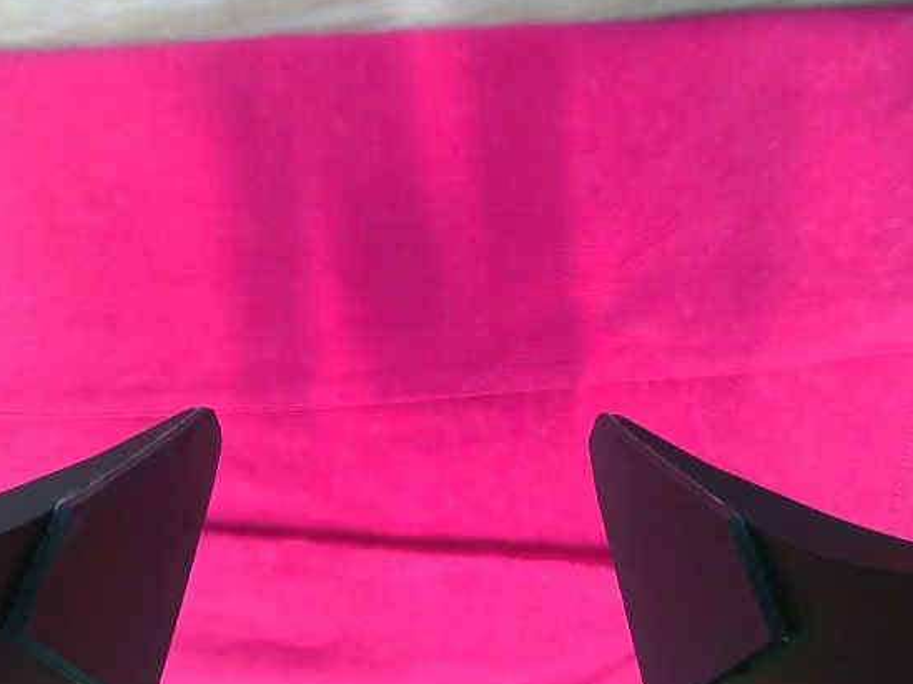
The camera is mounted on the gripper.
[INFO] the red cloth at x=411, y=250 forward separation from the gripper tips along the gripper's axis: 6.0 cm
